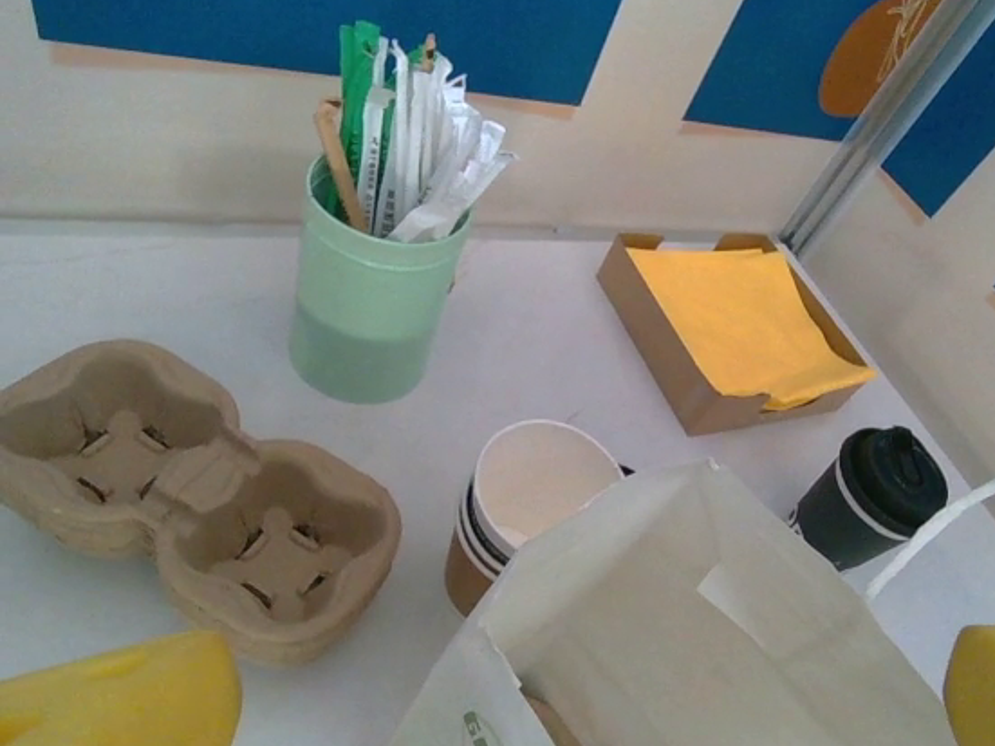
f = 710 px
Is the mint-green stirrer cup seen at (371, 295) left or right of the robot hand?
left

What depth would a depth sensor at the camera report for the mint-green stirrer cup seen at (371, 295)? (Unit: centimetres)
~45.1 cm

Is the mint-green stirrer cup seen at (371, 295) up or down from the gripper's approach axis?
down

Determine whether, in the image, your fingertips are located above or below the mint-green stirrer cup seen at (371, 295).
below

